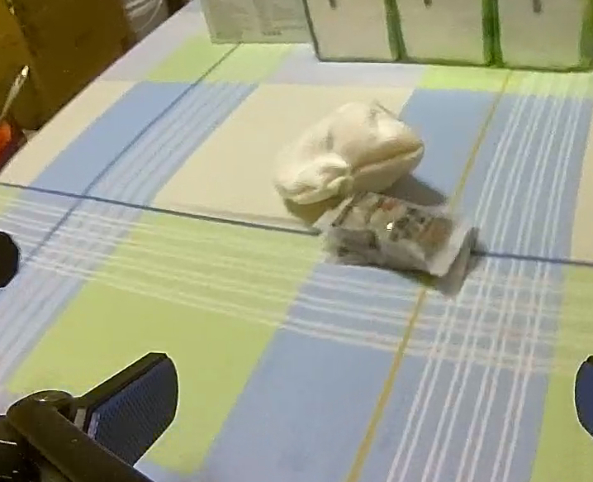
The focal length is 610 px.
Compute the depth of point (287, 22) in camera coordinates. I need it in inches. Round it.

Approximately 23 inches

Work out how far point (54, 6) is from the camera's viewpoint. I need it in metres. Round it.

Approximately 1.19 metres

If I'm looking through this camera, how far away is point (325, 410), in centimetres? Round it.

Approximately 29 centimetres

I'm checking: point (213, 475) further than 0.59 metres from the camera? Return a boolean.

False

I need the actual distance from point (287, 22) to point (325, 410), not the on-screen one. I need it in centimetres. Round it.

Approximately 41 centimetres

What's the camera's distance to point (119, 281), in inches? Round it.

Approximately 15 inches

